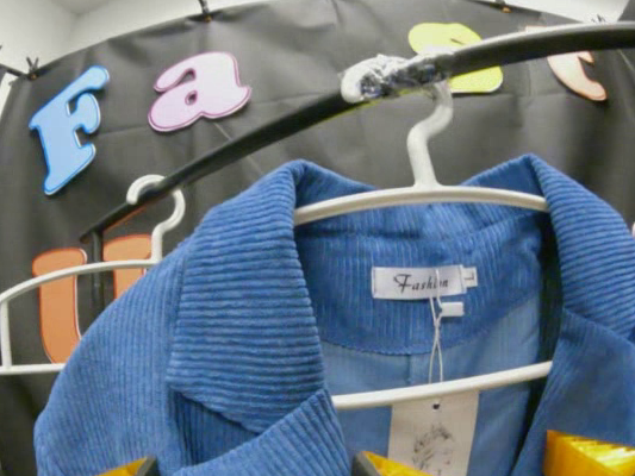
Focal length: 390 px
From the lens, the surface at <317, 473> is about 11.2 centimeters away.
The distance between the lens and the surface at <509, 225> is 16.9 centimeters.
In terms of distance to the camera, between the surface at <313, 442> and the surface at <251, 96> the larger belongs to the surface at <251, 96>.
